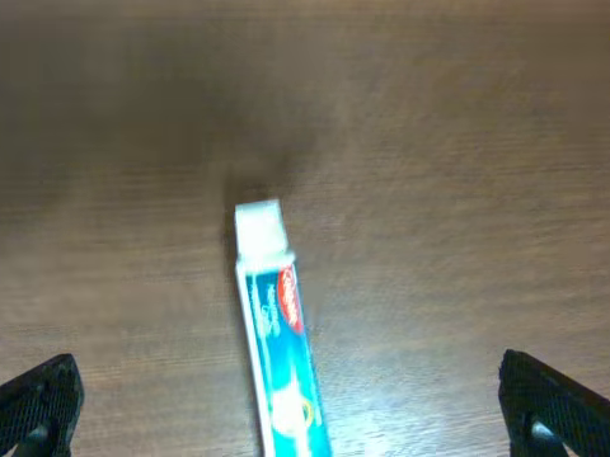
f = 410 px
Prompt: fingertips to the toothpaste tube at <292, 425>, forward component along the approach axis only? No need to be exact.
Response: 3 cm

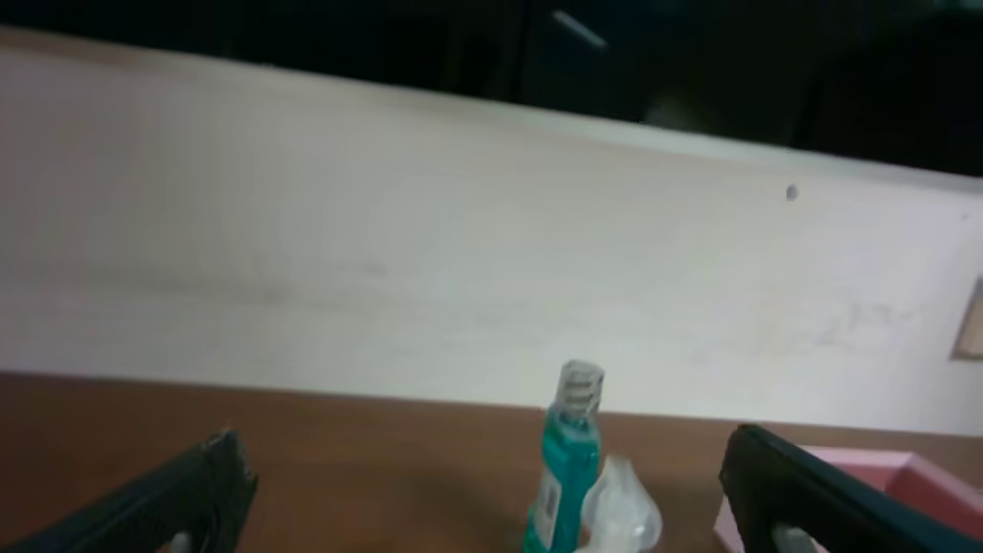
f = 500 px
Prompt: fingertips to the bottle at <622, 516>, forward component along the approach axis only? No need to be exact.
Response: 8 cm

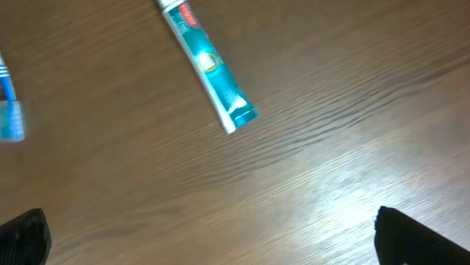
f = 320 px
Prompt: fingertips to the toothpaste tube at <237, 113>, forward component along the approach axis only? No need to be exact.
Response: 20 cm

